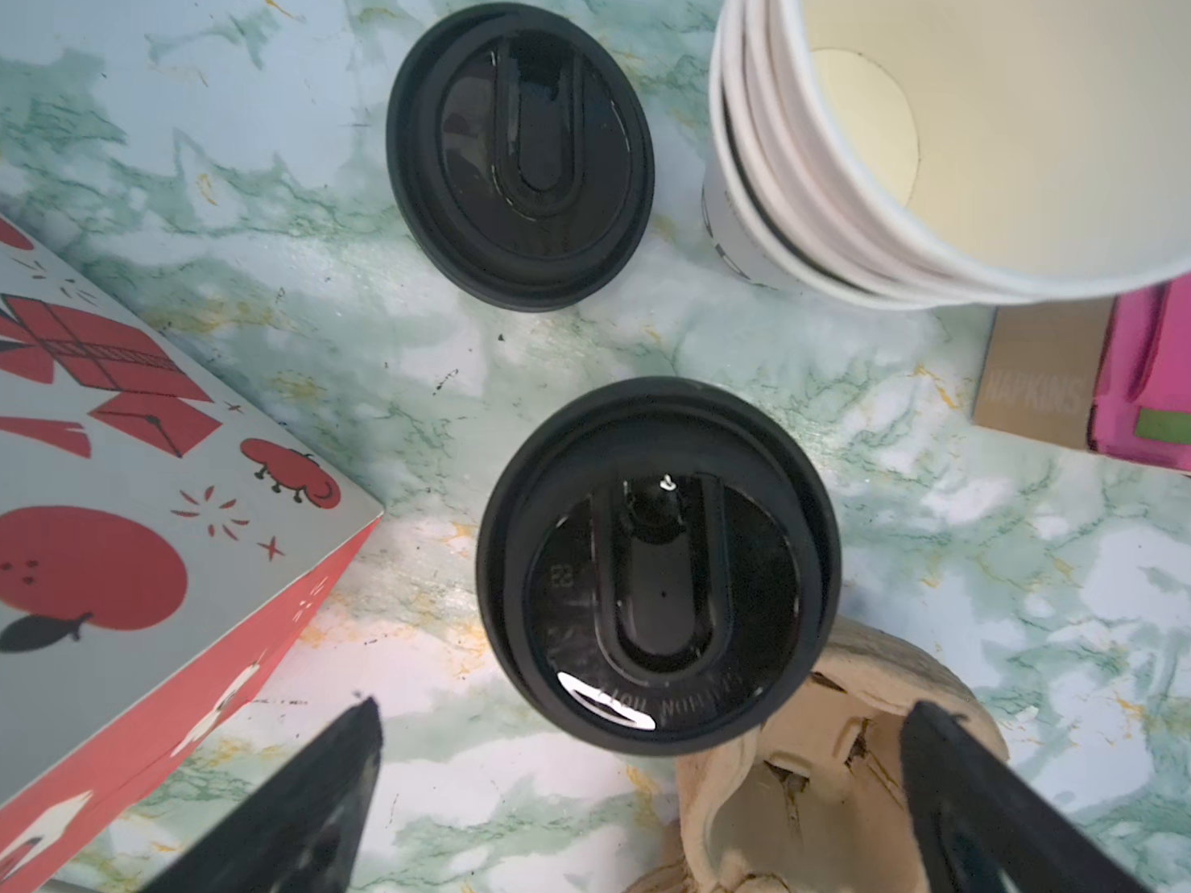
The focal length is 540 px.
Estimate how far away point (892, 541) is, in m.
0.247
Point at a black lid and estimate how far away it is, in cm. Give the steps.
Location: (517, 128)
Endpoints: (405, 219), (633, 91)
Size in pixels = sqrt((633 - 405)**2 + (219 - 91)**2) = 261 px
Physical size ~ 8.3 cm
Distance from the camera = focal length * physical size / size in pixels = 540 * 8.3 / 261 = 17.2 cm
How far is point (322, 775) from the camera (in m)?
0.076
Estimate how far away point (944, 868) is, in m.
0.082
